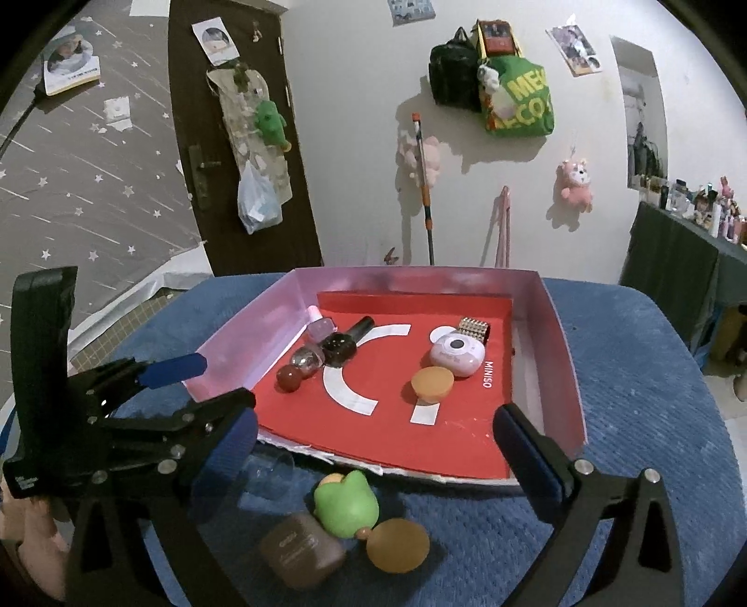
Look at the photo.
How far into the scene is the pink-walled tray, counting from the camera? 7.2 in
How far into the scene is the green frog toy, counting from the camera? 5.7 in
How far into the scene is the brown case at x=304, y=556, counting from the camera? 5.1 in
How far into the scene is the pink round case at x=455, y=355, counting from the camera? 10.1 in
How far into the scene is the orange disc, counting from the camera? 9.5 in
